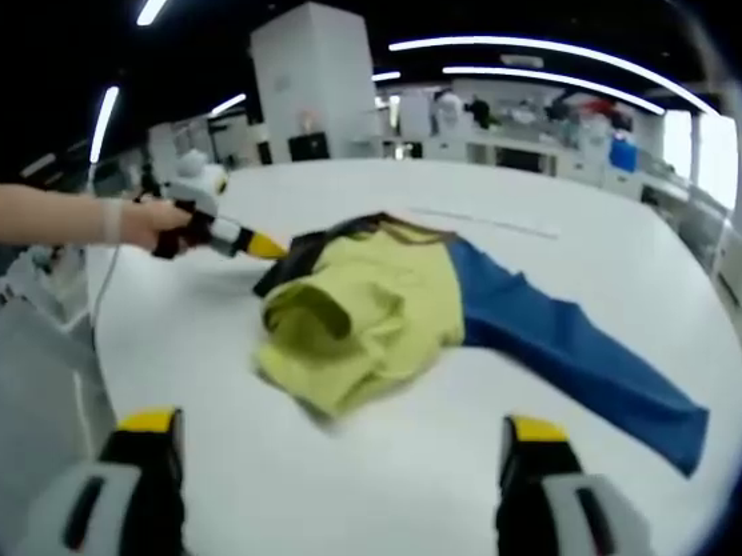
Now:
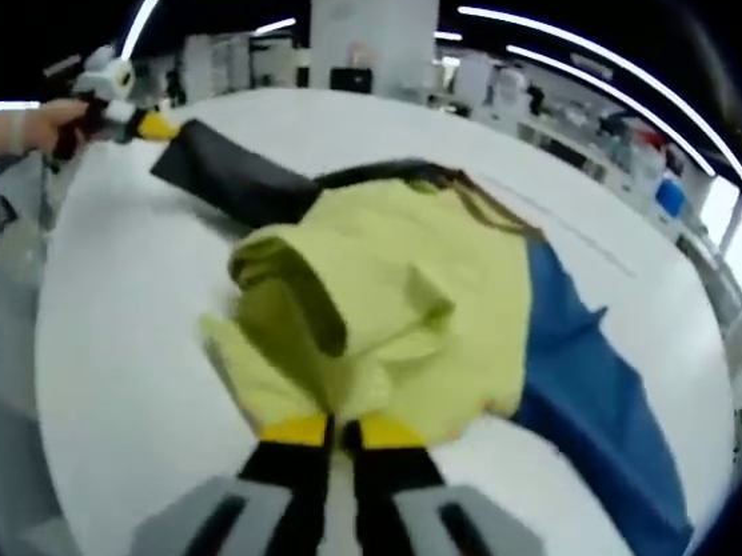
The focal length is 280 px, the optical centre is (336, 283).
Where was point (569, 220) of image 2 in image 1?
[496, 217]
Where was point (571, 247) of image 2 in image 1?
[494, 236]
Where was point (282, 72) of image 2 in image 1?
[243, 150]
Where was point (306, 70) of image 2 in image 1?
[265, 144]
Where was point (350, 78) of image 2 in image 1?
[307, 144]
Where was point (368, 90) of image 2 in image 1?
[326, 152]
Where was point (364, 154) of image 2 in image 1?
[325, 216]
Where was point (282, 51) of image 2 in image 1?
[239, 128]
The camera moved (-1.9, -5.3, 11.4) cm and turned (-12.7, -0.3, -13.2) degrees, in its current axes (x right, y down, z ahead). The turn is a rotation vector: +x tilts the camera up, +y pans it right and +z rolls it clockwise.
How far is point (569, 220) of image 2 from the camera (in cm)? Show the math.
In image 1: (496, 217)
Lens distortion: too large to triangulate
Estimated depth ≈ 30.6 cm
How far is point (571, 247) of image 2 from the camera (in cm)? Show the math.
In image 1: (494, 236)
Lens distortion: too large to triangulate
Estimated depth ≈ 25.4 cm
